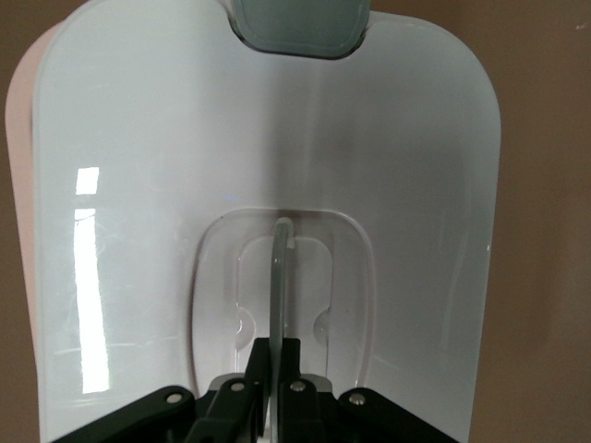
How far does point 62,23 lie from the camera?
166mm

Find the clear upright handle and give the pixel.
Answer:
(280, 268)

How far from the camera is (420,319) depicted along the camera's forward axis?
21.4cm

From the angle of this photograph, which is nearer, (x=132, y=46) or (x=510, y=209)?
(x=132, y=46)

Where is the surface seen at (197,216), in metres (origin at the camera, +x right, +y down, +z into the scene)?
(-0.054, -0.005, 0.191)

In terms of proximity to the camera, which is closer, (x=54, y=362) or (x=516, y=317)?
(x=54, y=362)

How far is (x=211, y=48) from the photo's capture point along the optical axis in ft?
0.581

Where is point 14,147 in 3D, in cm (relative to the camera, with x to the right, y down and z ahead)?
(-13.6, -3.8, 17.0)

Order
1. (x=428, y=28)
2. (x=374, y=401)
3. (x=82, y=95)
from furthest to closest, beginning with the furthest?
(x=428, y=28) → (x=82, y=95) → (x=374, y=401)

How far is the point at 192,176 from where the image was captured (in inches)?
7.36

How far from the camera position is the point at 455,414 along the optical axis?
0.218 m

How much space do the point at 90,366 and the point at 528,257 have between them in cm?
39.7

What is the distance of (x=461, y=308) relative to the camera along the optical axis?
0.215 m

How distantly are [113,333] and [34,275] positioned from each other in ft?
0.174

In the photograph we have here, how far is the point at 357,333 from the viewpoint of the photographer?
0.211 meters

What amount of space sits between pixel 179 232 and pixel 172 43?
94 mm

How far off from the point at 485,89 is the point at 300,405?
191 millimetres

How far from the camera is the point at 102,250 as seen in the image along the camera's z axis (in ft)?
0.583
